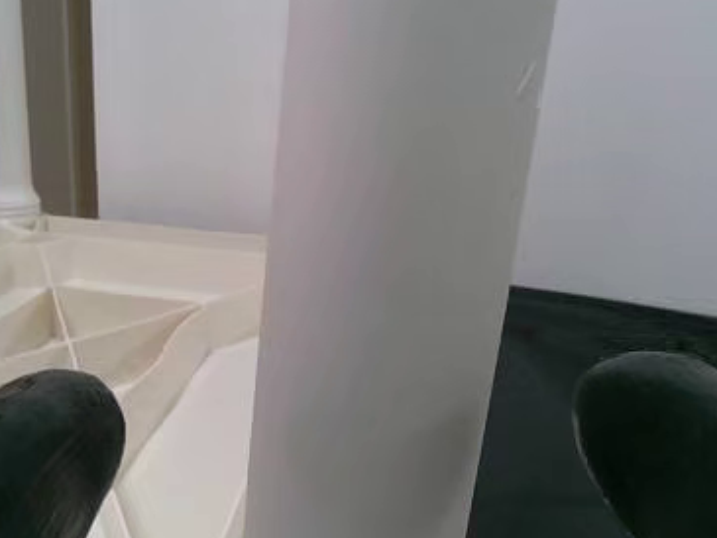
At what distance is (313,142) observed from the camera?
0.293ft

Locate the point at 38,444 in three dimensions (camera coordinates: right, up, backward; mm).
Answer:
(-30, -17, -71)

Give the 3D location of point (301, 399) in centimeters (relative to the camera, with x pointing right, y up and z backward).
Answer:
(-0.7, -1.6, -9.4)

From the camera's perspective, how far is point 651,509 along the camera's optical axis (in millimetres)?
85

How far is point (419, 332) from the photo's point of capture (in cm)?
9.3

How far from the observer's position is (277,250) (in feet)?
0.316

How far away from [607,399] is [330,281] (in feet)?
0.118

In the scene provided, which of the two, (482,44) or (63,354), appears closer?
(482,44)

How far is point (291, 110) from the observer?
0.301 ft

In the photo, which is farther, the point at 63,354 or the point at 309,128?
the point at 63,354

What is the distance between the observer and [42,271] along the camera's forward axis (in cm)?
56.3

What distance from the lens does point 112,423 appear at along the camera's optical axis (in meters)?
0.095

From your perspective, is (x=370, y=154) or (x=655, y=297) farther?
(x=655, y=297)

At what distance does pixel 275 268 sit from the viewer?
3.79 inches

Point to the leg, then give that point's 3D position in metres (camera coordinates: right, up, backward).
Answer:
[407,250], at (0.005, 0.002, -0.090)

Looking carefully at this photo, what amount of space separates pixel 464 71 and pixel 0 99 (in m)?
0.549

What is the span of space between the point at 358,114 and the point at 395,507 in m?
0.047

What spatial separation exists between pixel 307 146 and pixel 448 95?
0.016 m
